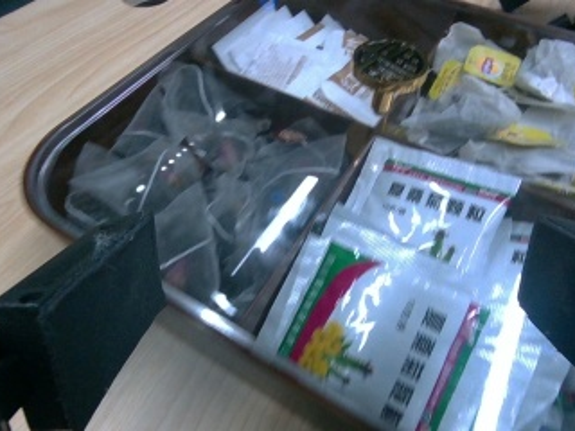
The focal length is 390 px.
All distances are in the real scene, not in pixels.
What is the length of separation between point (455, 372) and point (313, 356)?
4.9cm

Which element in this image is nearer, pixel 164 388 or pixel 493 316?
pixel 493 316

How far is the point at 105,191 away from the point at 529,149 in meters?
0.191

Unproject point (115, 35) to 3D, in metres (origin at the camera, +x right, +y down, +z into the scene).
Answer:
(-0.149, -0.158, 0.343)

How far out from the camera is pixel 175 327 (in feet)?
0.640

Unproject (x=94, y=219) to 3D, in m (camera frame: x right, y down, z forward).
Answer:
(-0.082, 0.002, 0.168)

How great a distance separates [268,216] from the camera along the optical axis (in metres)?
0.169

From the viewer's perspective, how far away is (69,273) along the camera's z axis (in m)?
0.065

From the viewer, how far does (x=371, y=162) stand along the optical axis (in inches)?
7.48

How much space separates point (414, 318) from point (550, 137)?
12.8 cm

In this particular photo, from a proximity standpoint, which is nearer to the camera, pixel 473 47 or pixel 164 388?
pixel 164 388

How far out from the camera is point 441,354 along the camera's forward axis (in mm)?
132

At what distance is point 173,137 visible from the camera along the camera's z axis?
19.7 centimetres

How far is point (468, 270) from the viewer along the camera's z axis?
0.499 ft

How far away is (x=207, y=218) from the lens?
173 mm

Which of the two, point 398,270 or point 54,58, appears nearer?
point 398,270

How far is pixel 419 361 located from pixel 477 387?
2.0 cm

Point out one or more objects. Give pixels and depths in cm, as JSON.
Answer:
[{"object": "round gold-coloured disc", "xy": [389, 61], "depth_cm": 16.0}]
